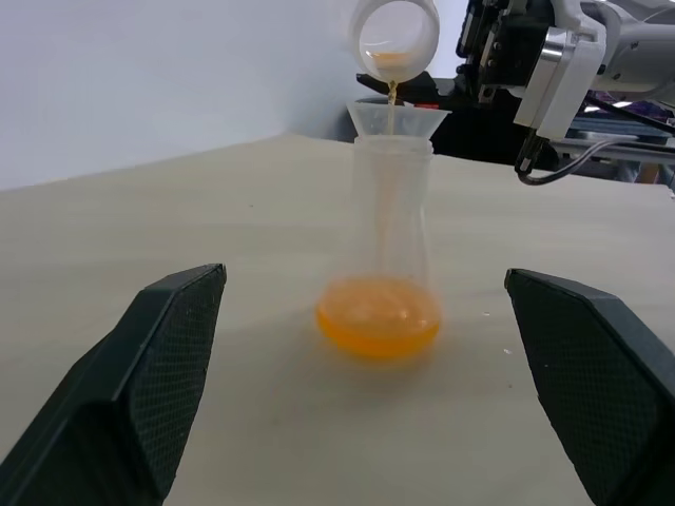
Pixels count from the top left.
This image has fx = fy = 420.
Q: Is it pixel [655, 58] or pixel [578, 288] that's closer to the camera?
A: pixel [578, 288]
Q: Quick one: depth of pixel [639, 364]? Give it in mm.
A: 60
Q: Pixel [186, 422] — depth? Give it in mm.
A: 76
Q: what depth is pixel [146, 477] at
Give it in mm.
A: 63
